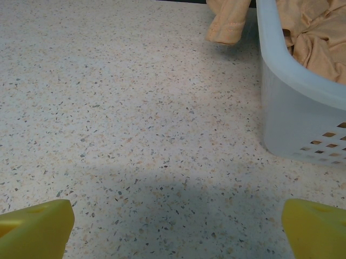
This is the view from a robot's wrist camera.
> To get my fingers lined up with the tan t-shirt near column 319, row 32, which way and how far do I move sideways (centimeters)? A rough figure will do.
That's 14 cm right.
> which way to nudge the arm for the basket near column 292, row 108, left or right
Right, that's it.
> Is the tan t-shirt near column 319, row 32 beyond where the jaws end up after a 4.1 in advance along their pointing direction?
Yep.
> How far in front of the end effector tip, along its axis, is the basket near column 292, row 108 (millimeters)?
55 mm more.
